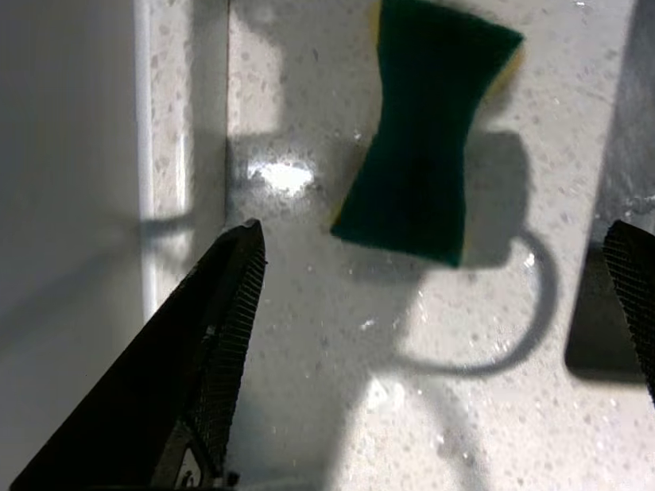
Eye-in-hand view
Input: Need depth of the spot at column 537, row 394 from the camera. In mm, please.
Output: 223
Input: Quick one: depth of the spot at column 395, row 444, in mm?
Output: 236
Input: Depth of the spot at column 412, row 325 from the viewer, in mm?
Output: 222
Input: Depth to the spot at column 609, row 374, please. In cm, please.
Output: 22.0
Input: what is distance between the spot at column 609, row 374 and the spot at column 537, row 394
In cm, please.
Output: 3.5
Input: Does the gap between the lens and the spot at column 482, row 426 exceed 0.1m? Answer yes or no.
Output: yes
